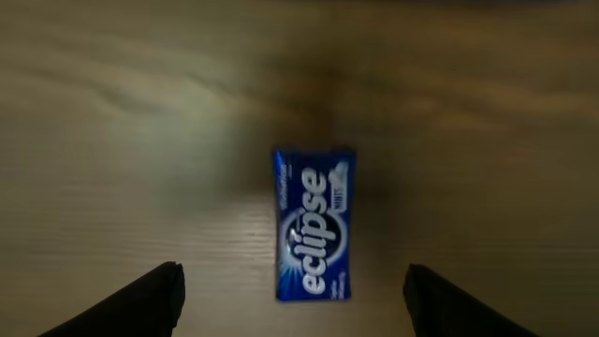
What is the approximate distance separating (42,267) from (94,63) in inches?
4.22

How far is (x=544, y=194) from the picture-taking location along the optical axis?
0.165 metres

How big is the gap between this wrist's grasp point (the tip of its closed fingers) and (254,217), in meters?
0.063

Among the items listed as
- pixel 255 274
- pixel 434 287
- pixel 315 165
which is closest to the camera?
pixel 434 287

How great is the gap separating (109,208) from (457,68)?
0.185 metres

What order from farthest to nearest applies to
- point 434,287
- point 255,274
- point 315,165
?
1. point 255,274
2. point 315,165
3. point 434,287

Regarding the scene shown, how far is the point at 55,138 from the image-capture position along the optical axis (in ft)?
0.474

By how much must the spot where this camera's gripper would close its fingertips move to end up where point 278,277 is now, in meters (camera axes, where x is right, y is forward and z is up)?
(-0.010, 0.047, -0.020)

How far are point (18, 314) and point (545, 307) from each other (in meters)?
0.294

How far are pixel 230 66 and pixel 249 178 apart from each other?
54 millimetres

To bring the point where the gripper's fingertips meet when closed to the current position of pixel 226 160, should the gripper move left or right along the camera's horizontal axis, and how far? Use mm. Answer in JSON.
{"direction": "left", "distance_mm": 36}

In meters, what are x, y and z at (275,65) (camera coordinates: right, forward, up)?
(-0.010, 0.144, 0.050)

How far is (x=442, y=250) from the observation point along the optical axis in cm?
16.8

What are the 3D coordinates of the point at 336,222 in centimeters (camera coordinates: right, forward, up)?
(1.7, 13.7, -2.3)

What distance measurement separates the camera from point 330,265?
0.469 ft

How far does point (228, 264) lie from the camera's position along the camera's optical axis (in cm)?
16.2

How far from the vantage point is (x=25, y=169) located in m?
0.146

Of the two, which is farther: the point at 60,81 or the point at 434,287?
the point at 60,81

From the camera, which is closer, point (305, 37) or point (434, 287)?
point (434, 287)

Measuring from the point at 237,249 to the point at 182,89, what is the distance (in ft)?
0.276

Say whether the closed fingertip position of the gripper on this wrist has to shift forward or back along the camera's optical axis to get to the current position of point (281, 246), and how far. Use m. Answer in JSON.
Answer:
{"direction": "forward", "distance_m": 0.042}

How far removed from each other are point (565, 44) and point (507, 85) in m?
0.033

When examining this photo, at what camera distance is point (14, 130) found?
0.468ft

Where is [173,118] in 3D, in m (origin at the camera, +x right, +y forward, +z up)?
(-0.059, 0.146, 0.025)

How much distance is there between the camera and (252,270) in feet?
0.534

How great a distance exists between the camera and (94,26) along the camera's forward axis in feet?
0.446

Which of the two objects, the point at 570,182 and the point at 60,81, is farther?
the point at 570,182
